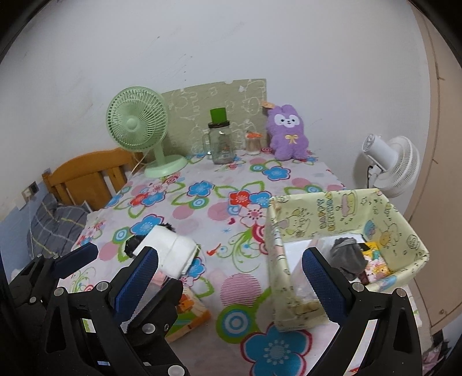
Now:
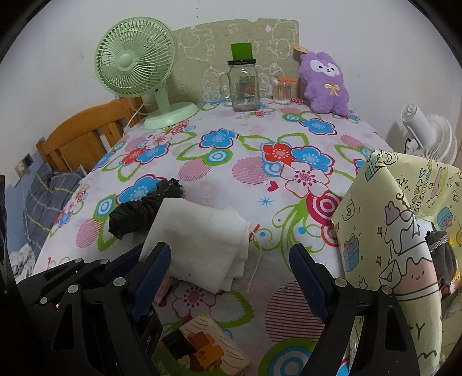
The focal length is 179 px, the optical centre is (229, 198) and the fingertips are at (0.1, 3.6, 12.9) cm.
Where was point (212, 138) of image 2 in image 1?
[196, 188]
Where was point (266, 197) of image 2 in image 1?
[227, 228]
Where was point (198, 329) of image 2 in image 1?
[182, 293]
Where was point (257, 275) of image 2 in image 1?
[216, 270]
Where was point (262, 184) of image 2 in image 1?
[225, 220]
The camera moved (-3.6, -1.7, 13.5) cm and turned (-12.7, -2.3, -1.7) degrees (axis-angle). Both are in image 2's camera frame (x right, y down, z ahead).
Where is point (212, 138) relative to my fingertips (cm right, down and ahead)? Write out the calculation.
In image 1: (196, 188)
Lens distortion: small
Corrected for the turn = (196, 188) rotated by (12.7, 2.3, 1.7) degrees = (203, 146)
Disparity in x = 203 - 212 = -9 px, too small to triangulate
Estimated depth ~ 33.6 cm
Right of the camera ~ -3.3 cm
Down from the camera ~ -11.7 cm
From the fingertips = (right, down, depth) - fingertips = (-3.3, -11.7, 33.6) - (0.1, 3.6, 12.9) = (-3.4, -15.3, 20.7) cm
Is that point where the fingertips would close? no
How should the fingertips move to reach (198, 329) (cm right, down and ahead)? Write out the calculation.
In image 1: (182, 293)
Lens distortion: too large to triangulate
Estimated depth ~ 10.0 cm
Right of the camera ~ -2.2 cm
Down from the camera ~ 9.3 cm
From the fingertips = (right, down, depth) - fingertips = (-2.2, 9.3, 10.0) - (0.1, 3.6, 12.9) = (-2.3, 5.7, -2.9) cm
Is that point where the fingertips would close? no
